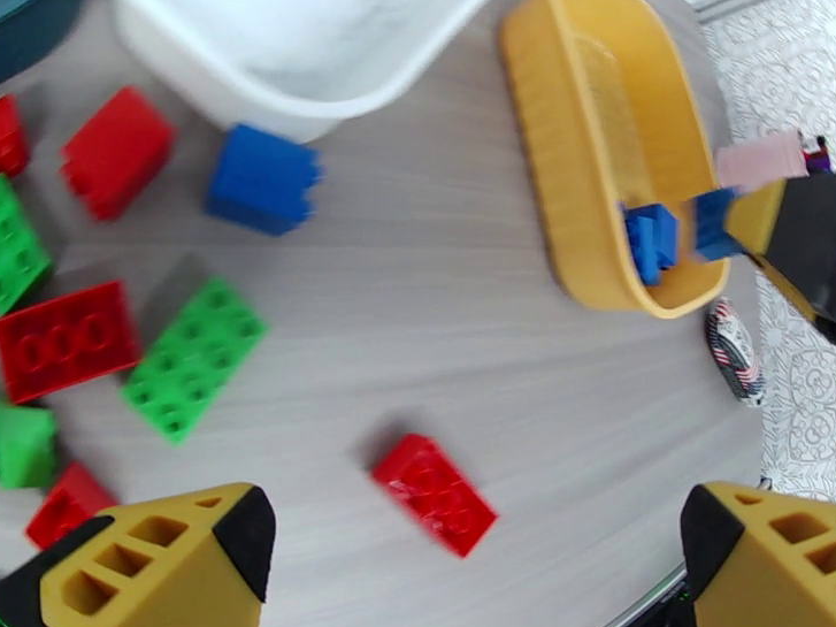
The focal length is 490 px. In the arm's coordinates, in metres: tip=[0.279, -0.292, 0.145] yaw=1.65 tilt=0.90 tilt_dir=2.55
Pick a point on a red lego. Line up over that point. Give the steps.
Red lego: at (416, 473)
Going straight down, the gripper lands at: (276, 446)
Offset right in the image ≈ 0.059 m
Offset up in the image ≈ -0.012 m
Image right, in the arm's axes = (cos(yaw), sin(yaw)) = (cos(1.65), sin(1.65)) = (-0.079, 0.997)
Image up, in the arm's axes = (-sin(yaw), cos(yaw)) = (-0.997, -0.079)
Move = offset right × image right + offset up × image up = 0.059 × (-0.079, 0.997) + (-0.012) × (-0.997, -0.079) = (0.007, 0.060) m
New position = tip + move = (0.279, -0.292) + (0.007, 0.060) = (0.286, -0.232) m
Length of the move = √(0.007² + 0.060²) = 0.060 m
Lined up before the move (within 0.02 m)? 0.060 ≥ 0.02, so no
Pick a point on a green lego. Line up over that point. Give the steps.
Green lego: at (199, 352)
Going straight down, the gripper lands at: (276, 446)
Offset right in the image ≈ -0.038 m
Offset up in the image ≈ 0.037 m
Image right, in the arm's axes = (cos(yaw), sin(yaw)) = (cos(1.65), sin(1.65)) = (-0.079, 0.997)
Image up, in the arm's axes = (-sin(yaw), cos(yaw)) = (-0.997, -0.079)
Move = offset right × image right + offset up × image up = -0.038 × (-0.079, 0.997) + 0.037 × (-0.997, -0.079) = (-0.034, -0.041) m
New position = tip + move = (0.279, -0.292) + (-0.034, -0.041) = (0.245, -0.333) m
Length of the move = √((-0.034)² + (-0.041)²) = 0.053 m
Lined up before the move (within 0.02 m)? 0.053 ≥ 0.02, so no
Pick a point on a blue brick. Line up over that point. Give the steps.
Blue brick: at (267, 175)
Going straight down, the gripper lands at: (276, 446)
Offset right in the image ≈ -0.021 m
Offset up in the image ≈ 0.107 m
Image right, in the arm's axes = (cos(yaw), sin(yaw)) = (cos(1.65), sin(1.65)) = (-0.079, 0.997)
Image up, in the arm's axes = (-sin(yaw), cos(yaw)) = (-0.997, -0.079)
Move = offset right × image right + offset up × image up = -0.021 × (-0.079, 0.997) + 0.107 × (-0.997, -0.079) = (-0.105, -0.029) m
New position = tip + move = (0.279, -0.292) + (-0.105, -0.029) = (0.174, -0.321) m
Length of the move = √((-0.105)² + (-0.029)²) = 0.109 m
Lined up before the move (within 0.02 m)? 0.109 ≥ 0.02, so no
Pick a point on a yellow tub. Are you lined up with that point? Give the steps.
Yellow tub: at (646, 155)
Going straight down, the gripper lands at: (276, 446)
Offset right in the image ≈ 0.275 m
Offset up in the image ≈ 0.212 m
Image right, in the arm's axes = (cos(yaw), sin(yaw)) = (cos(1.65), sin(1.65)) = (-0.079, 0.997)
Image up, in the arm's axes = (-sin(yaw), cos(yaw)) = (-0.997, -0.079)
Move = offset right × image right + offset up × image up = 0.275 × (-0.079, 0.997) + 0.212 × (-0.997, -0.079) = (-0.233, 0.257) m
New position = tip + move = (0.279, -0.292) + (-0.233, 0.257) = (0.046, -0.035) m
Length of the move = √((-0.233)² + 0.257²) = 0.347 m
Lined up (within 0.02 m)? 0.347 ≥ 0.02, so no
